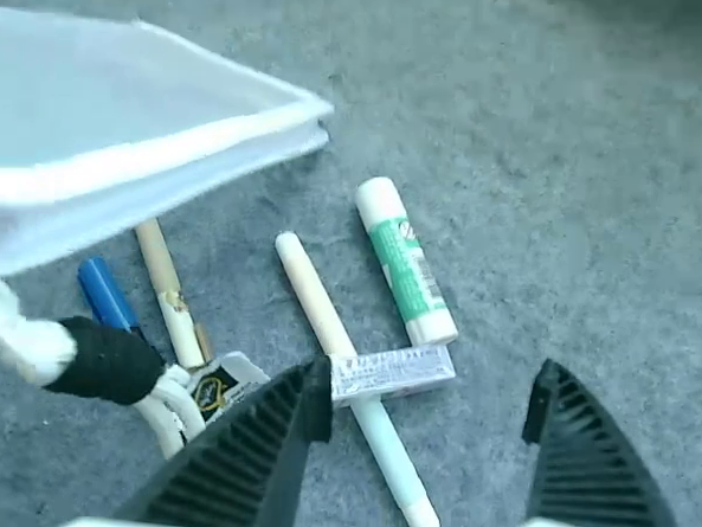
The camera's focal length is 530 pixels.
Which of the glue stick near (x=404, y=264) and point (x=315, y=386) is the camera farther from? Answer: the glue stick near (x=404, y=264)
